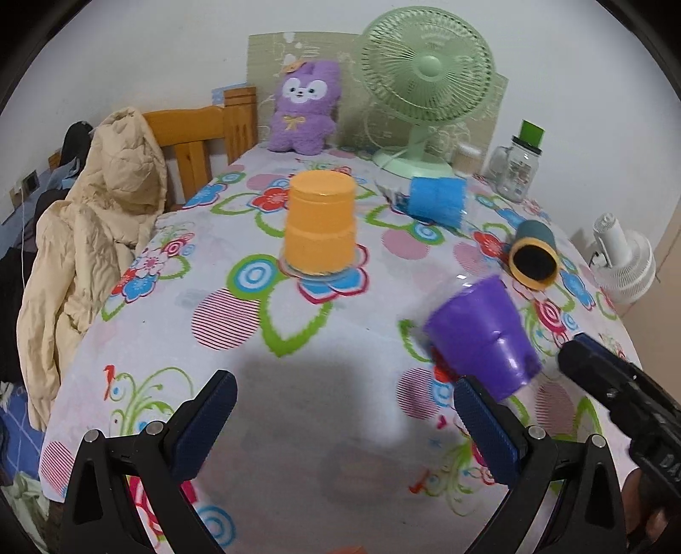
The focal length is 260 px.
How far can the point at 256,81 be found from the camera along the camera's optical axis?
426 millimetres

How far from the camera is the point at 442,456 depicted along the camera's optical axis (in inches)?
5.38

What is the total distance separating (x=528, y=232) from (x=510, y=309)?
0.191 m

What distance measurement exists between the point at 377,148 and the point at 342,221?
0.461 metres

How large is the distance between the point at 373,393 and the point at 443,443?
0.060m

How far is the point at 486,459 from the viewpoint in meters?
0.071

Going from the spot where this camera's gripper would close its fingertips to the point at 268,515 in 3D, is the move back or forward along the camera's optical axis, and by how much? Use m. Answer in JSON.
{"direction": "back", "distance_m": 0.026}

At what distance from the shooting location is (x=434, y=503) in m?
0.115

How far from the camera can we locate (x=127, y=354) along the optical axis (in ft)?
0.506

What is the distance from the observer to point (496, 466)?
0.064 m

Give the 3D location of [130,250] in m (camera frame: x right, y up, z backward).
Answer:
(-0.410, 0.089, -0.376)

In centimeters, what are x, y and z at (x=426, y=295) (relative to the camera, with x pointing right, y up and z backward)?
(7.6, 0.1, -23.2)

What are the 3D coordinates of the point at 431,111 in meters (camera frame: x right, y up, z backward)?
(0.139, 0.293, -0.320)

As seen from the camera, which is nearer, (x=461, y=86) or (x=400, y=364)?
(x=400, y=364)

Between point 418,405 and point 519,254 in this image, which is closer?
point 418,405

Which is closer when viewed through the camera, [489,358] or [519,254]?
[489,358]

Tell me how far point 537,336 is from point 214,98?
773 mm

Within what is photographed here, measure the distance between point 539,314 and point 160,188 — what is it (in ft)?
2.799

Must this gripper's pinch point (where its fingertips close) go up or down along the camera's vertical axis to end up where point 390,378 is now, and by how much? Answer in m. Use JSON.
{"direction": "down", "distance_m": 0.022}

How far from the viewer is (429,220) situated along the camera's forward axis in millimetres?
330

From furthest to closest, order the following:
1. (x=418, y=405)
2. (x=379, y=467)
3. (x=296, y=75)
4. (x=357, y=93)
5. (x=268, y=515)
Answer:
(x=357, y=93)
(x=296, y=75)
(x=418, y=405)
(x=379, y=467)
(x=268, y=515)

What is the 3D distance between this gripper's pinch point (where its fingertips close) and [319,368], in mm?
49

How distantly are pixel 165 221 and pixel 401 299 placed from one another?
0.596 metres

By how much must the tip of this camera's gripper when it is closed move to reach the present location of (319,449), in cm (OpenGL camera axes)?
(-1.4, -5.6, -0.6)

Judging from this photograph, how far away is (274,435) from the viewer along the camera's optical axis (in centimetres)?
13.9

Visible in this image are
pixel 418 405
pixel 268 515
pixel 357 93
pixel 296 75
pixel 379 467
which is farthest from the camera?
pixel 357 93

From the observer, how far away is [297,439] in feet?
0.459
